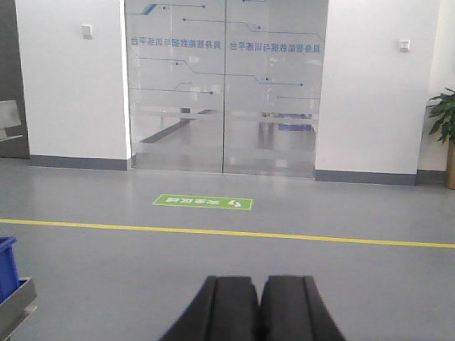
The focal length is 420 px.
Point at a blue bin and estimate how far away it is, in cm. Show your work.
Pixel: (5, 282)
Edges: (5, 237), (5, 299)
Span in pixels = 299 - 237 = 62 px
Real span ~ 17.5 cm
Distance = focal length * real span / span in pixels = 420 * 17.5 / 62 = 118.5 cm
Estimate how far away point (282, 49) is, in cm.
363.6
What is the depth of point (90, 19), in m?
3.596
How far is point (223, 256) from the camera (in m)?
2.245
